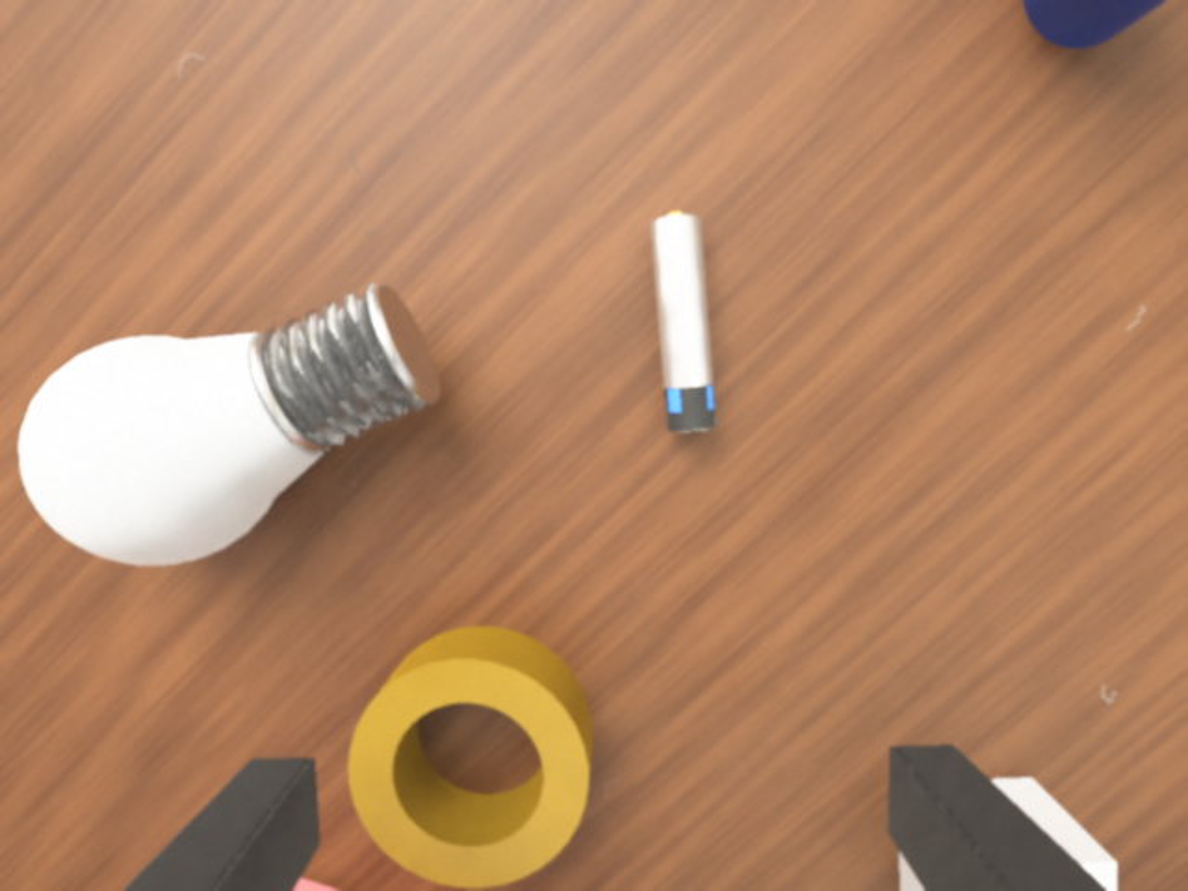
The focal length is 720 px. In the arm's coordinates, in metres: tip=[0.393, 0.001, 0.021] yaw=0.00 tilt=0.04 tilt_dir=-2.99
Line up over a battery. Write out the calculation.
Battery: at (684, 322)
Going straight down, the gripper lands at: (609, 667)
Error right in the image ≈ 0.017 m
Error up in the image ≈ 0.077 m
Image right, in the arm's axes = (cos(yaw), sin(yaw)) = (cos(0.00), sin(0.00)) = (1.000, 0.000)
Image up, in the arm's axes = (-sin(yaw), cos(yaw)) = (0.000, 1.000)
Move = error right * image right + error up * image up = 0.017 * (1.000, 0.000) + 0.077 * (0.000, 1.000) = (0.017, 0.077) m
Goal = tip + move = (0.393, 0.001) + (0.017, 0.077) = (0.410, 0.078) m
Distance to move = sqrt(0.017^2 + 0.077^2) = 0.079 m
Lined up already (within 0.02 m)? 0.079 >= 0.02, so no
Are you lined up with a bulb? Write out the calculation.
Bulb: at (214, 426)
Going straight down, the gripper lands at: (609, 667)
Error right in the image ≈ -0.067 m
Error up in the image ≈ 0.060 m
Image right, in the arm's axes = (cos(yaw), sin(yaw)) = (cos(0.00), sin(0.00)) = (1.000, 0.000)
Image up, in the arm's axes = (-sin(yaw), cos(yaw)) = (0.000, 1.000)
Move = error right * image right + error up * image up = -0.067 * (1.000, 0.000) + 0.060 * (0.000, 1.000) = (-0.067, 0.060) m
Goal = tip + move = (0.393, 0.001) + (-0.067, 0.060) = (0.326, 0.061) m
Distance to move = sqrt((-0.067)^2 + 0.060^2) = 0.090 m
Lined up (within 0.02 m)? 0.090 >= 0.02, so no
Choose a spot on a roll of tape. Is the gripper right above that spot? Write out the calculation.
Roll of tape: at (448, 813)
Going straight down, the gripper lands at: (609, 667)
Error right in the image ≈ -0.037 m
Error up in the image ≈ -0.030 m
Image right, in the arm's axes = (cos(yaw), sin(yaw)) = (cos(0.00), sin(0.00)) = (1.000, 0.000)
Image up, in the arm's axes = (-sin(yaw), cos(yaw)) = (0.000, 1.000)
Move = error right * image right + error up * image up = -0.037 * (1.000, 0.000) + (-0.030) * (0.000, 1.000) = (-0.037, -0.030) m
Goal = tip + move = (0.393, 0.001) + (-0.037, -0.030) = (0.356, -0.029) m
Distance to move = sqrt((-0.037)^2 + (-0.030)^2) = 0.048 m
Lined up (within 0.02 m)? 0.048 >= 0.02, so no
